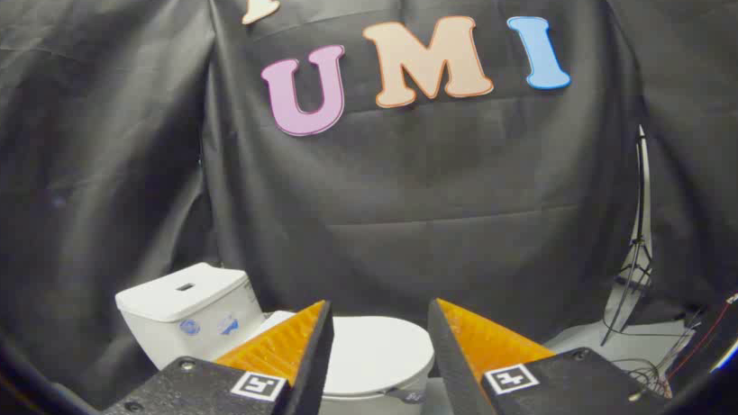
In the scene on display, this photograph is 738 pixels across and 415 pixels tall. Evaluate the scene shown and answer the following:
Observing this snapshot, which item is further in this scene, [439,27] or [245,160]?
[245,160]

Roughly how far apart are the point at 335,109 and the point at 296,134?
0.140 meters

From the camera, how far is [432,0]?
2.142 feet

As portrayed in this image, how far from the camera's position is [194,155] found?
2.664 feet

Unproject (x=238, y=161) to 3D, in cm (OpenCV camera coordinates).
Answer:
(-41.9, -15.7, 85.1)

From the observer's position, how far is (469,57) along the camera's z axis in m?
0.668

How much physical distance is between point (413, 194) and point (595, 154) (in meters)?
0.565

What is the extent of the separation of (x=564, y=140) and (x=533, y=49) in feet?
1.072

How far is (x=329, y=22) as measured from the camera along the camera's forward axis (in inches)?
28.57

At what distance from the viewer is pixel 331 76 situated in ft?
2.462

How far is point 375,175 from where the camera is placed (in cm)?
76.7

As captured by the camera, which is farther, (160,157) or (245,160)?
(245,160)

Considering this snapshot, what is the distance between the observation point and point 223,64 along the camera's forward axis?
80.5 cm

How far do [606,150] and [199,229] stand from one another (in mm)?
1294

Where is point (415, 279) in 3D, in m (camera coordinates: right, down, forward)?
(0.127, 0.234, 0.784)

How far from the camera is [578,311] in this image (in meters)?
0.723

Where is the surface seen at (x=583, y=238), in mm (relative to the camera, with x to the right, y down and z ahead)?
(632, 129, 689)

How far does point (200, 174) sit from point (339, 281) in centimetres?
58.7

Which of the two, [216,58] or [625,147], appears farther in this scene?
[216,58]

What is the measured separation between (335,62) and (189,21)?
0.746 meters

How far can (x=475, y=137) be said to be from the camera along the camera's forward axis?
70.4 cm
